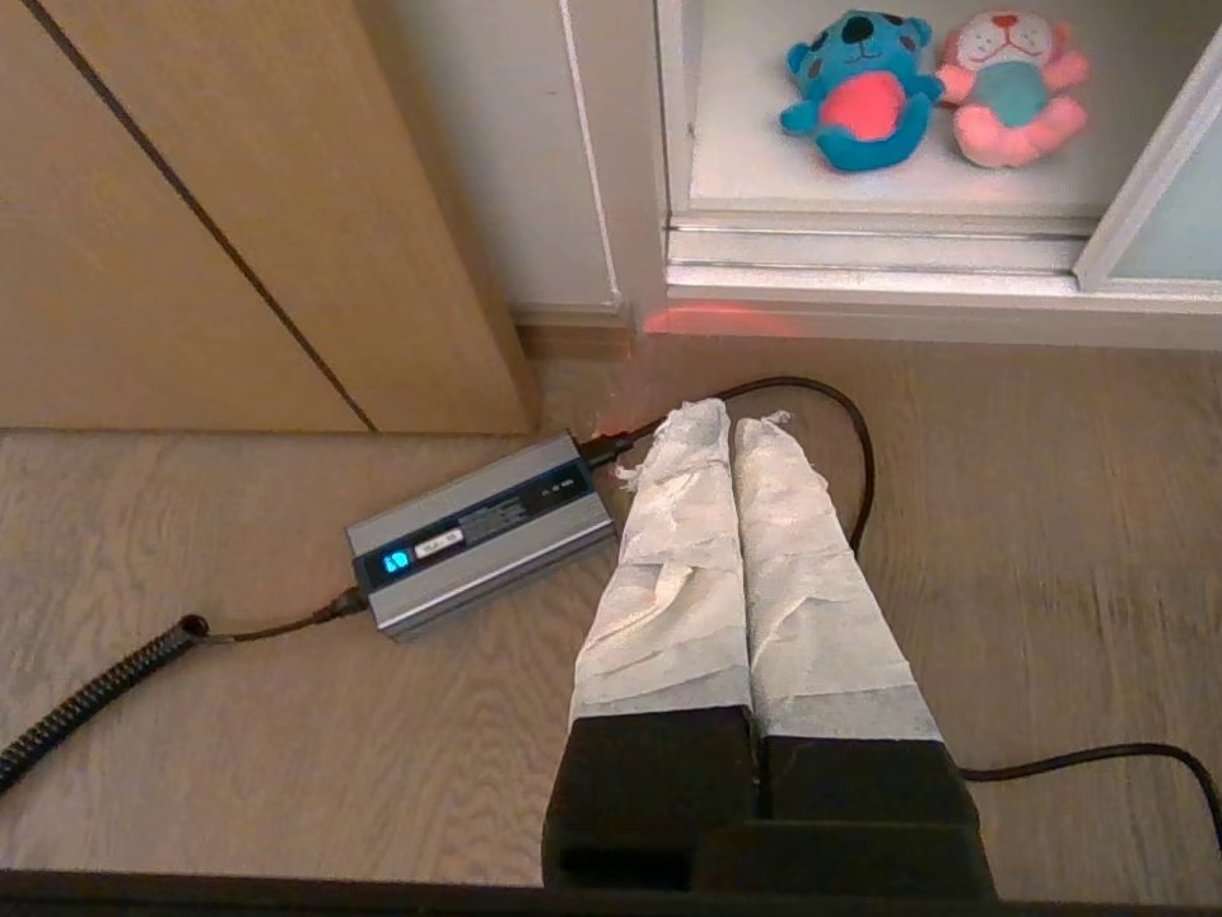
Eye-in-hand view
the grey charger box width across:
10.9cm.
the pink plush toy at (1011, 88) distance from viewpoint:
78.9cm.
the grey charger box end-to-end length:
22.7cm.
the teal-blue plush toy at (859, 88) depth estimate:
79.5cm.
estimated 3D distance, the teal-blue plush toy at (859, 88) to the pink plush toy at (1011, 88):
14.4cm.
